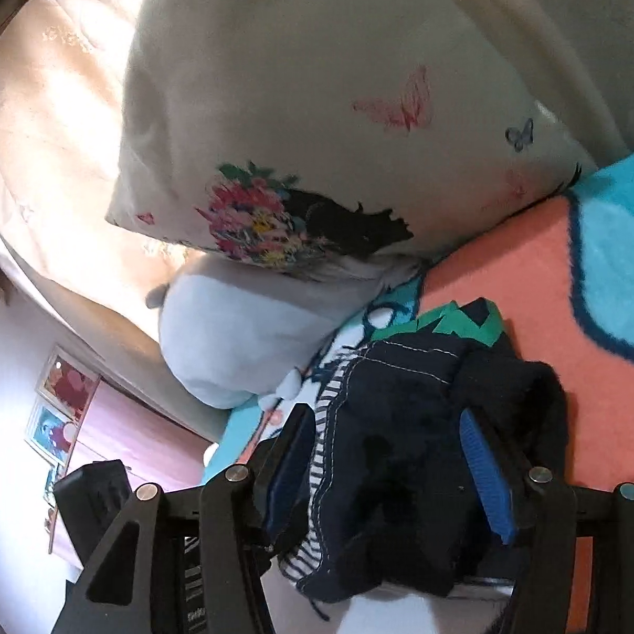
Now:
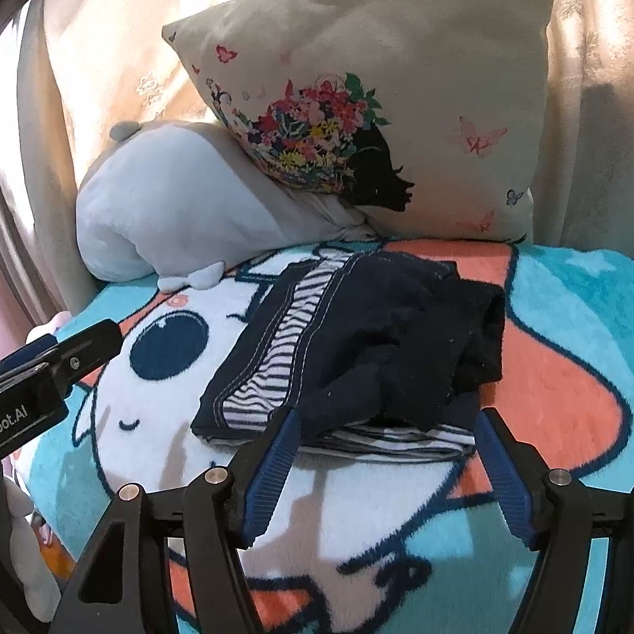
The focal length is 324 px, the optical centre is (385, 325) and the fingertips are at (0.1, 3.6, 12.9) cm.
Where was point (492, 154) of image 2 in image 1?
[436, 110]
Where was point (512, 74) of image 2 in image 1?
[348, 4]
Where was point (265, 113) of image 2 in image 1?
[215, 239]
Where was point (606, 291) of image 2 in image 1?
out of view
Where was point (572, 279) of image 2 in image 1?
out of view
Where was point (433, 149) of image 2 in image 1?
[367, 161]
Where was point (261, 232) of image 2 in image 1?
[305, 329]
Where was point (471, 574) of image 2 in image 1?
out of view
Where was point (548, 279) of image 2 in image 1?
[630, 229]
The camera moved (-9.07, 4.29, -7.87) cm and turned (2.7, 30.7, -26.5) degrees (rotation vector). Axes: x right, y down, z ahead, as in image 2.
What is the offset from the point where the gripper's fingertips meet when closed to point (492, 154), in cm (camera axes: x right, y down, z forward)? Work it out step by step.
In image 1: (436, 110)
Lens distortion: significant, but it mostly cancels in the depth
With the camera's turn undone = (436, 110) rotated by (-2.7, -30.7, 26.5) degrees = (351, 138)
Disparity in x = 351 - 492 = -141 px
Pixels from centre = 351 - 385 = -34 px
Depth = (focal length * move right - pixels from centre * move ahead) / disparity = (324 * (-9.07) - (-34) * (-7.87)) / (-141) = (-2938.68 - 267.58) / (-141) = -3206.26 / (-141) = 22.7 cm
Right of the camera ~ 8.8 cm
Down from the camera ~ -14.0 cm
From the fingertips = (right, down, depth) - fingertips = (8.8, -14.0, 22.7) - (0.1, 3.6, 12.9) = (8.7, -17.6, 9.8) cm
Between the fingers? no
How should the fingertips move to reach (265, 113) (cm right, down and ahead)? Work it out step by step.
In image 1: (215, 239)
Lens distortion: significant, but it mostly cancels in the depth
With the camera's turn undone = (215, 239) rotated by (-2.7, -30.7, 26.5) degrees = (-9, 55)
Disparity in x = -9 - 265 = -274 px
Pixels from centre = -9 - 385 = -394 px
Depth = (focal length * move right - pixels from centre * move ahead) / disparity = (324 * (-9.07) - (-394) * (-7.87)) / (-274) = (-2938.68 - 3100.78) / (-274) = -6039.46 / (-274) = 22.0 cm
Right of the camera ~ -10.3 cm
Down from the camera ~ -18.3 cm
From the fingertips = (right, down, depth) - fingertips = (-10.3, -18.3, 22.0) - (0.1, 3.6, 12.9) = (-10.4, -21.9, 9.1) cm
Between the fingers? no
